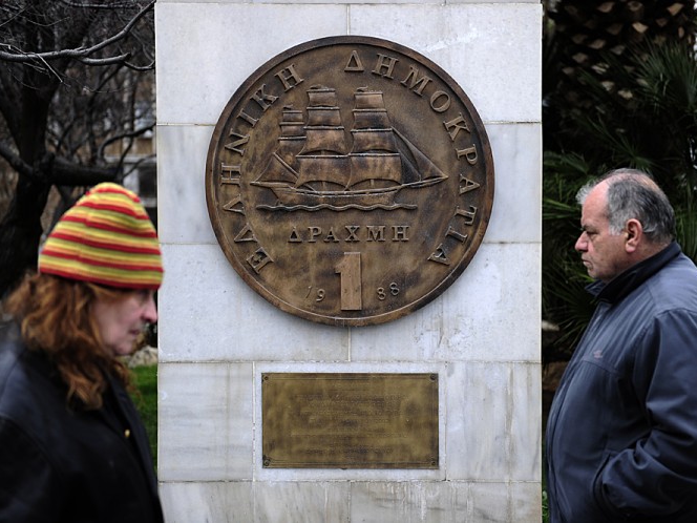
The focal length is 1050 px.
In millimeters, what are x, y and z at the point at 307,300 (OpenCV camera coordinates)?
(-217, 206, 5510)

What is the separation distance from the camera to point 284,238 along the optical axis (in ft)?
18.1

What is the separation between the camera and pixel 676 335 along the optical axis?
11.3 feet

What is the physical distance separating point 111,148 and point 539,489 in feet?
101

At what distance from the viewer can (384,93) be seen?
18.2 ft

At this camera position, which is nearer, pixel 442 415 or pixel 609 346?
pixel 609 346

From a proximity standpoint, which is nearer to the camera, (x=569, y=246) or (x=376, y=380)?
(x=376, y=380)

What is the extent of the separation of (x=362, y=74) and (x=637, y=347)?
8.33 ft

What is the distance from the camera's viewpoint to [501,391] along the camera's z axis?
557 centimetres

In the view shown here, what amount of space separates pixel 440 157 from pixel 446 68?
0.47 metres

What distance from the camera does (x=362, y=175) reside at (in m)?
5.50

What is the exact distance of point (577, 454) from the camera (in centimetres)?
364

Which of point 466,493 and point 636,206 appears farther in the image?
point 466,493

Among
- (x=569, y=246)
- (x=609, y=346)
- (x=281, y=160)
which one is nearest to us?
(x=609, y=346)

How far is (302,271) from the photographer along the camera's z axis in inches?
217

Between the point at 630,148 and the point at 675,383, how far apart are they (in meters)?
5.74

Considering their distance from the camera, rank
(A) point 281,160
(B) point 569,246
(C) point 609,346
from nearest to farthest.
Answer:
1. (C) point 609,346
2. (A) point 281,160
3. (B) point 569,246

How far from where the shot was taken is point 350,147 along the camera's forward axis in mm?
5492

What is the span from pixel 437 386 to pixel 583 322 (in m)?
2.65

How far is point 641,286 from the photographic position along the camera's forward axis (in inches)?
146

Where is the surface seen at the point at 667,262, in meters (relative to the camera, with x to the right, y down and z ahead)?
(1.12, 0.00, 3.72)

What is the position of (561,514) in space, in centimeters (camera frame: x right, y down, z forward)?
(76, 91, 378)

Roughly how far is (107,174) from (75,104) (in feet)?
17.7
